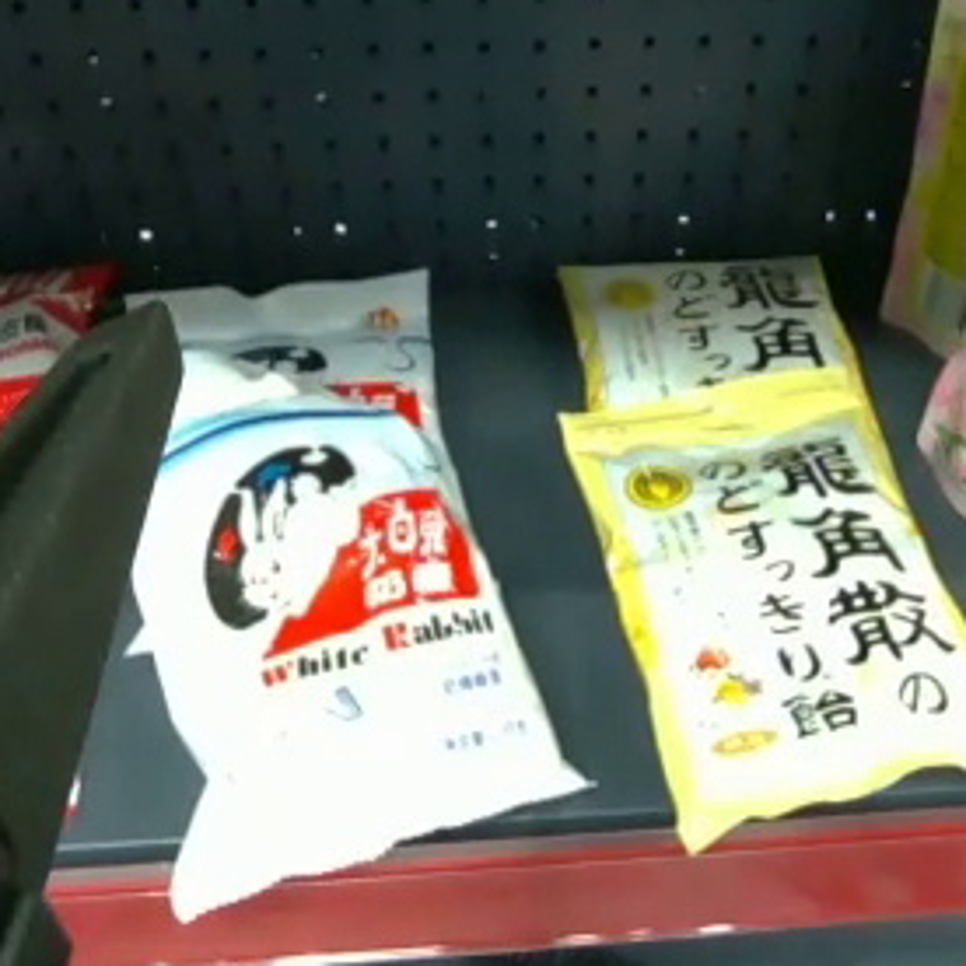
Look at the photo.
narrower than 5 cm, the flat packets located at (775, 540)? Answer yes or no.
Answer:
No.
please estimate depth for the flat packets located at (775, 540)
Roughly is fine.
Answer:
0.39 m.
